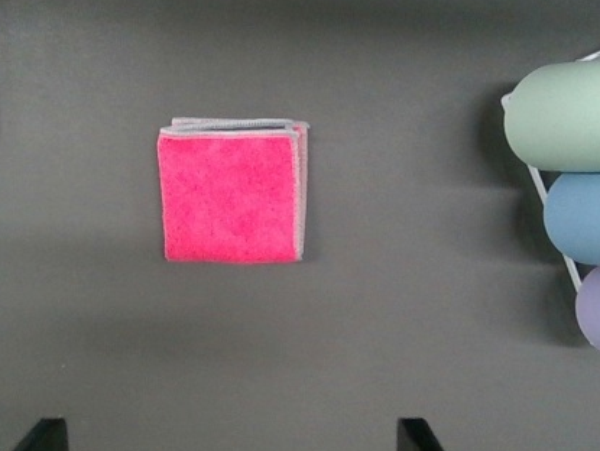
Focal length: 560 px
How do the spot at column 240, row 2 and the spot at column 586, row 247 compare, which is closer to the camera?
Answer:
The spot at column 586, row 247.
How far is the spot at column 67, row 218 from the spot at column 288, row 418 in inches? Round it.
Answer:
11 inches.
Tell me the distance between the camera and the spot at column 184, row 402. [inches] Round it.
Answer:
21 inches.
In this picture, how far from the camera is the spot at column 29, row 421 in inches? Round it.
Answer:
21 inches.
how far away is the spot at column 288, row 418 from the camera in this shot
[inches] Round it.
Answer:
21 inches.
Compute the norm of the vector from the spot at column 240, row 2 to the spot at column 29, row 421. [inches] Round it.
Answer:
17 inches.
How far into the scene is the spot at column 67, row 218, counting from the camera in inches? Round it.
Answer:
20 inches.
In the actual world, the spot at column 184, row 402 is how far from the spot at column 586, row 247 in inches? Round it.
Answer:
14 inches.
